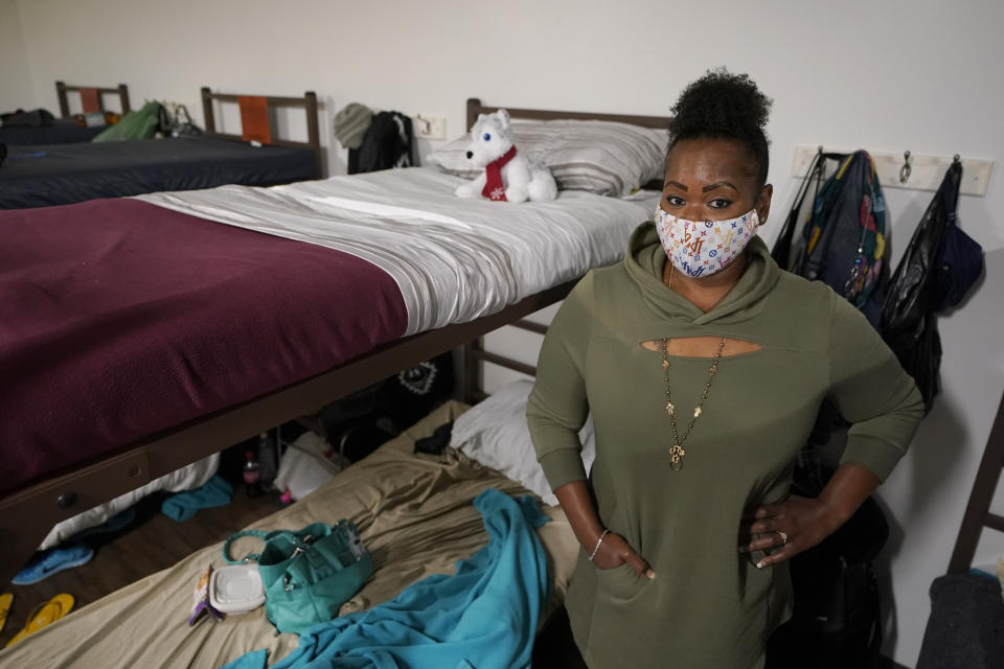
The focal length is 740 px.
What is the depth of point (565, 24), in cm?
232.3
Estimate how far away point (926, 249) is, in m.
1.728
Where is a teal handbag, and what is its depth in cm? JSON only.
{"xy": [307, 572], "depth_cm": 181.0}
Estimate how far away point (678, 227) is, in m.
1.093
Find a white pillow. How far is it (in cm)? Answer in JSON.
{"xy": [578, 153], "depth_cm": 201.9}
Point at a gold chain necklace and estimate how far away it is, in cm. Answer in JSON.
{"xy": [670, 408], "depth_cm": 109.0}
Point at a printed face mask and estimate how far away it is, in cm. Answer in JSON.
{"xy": [704, 240], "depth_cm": 108.2}
